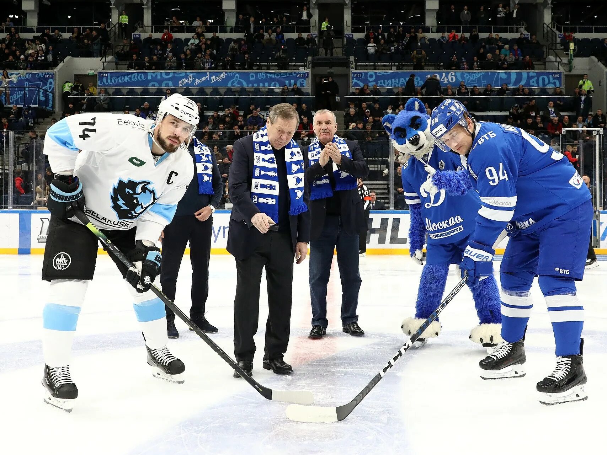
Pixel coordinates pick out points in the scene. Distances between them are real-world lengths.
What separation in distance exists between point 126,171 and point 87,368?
1.21 meters

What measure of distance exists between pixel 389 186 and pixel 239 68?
9320 millimetres

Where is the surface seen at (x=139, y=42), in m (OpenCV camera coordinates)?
(-5.08, -5.74, 19.59)

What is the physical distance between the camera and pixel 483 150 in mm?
2799

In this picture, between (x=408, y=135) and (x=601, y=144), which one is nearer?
(x=408, y=135)

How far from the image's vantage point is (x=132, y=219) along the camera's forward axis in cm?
296

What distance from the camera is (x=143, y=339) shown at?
4044mm

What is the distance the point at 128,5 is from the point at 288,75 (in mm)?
8168

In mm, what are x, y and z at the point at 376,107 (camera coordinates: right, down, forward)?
(1772, -2903, 15230)

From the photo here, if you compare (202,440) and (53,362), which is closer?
(202,440)

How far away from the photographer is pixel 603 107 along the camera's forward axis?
59.1 feet

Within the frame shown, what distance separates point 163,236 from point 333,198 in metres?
1.22

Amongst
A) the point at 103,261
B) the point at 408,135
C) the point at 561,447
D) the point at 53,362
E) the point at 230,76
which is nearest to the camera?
the point at 561,447

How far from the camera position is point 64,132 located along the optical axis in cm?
275

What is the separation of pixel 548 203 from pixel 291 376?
1524 mm

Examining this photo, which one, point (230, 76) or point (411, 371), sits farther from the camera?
point (230, 76)

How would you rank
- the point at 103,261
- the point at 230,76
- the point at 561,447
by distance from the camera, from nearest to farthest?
the point at 561,447, the point at 103,261, the point at 230,76

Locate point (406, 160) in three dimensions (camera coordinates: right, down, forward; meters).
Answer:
(0.68, -0.44, 4.12)

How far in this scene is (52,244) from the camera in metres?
2.78

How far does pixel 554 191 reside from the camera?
2860mm

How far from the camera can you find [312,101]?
16.4 m

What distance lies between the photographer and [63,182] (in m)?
2.70

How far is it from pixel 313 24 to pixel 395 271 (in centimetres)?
1466
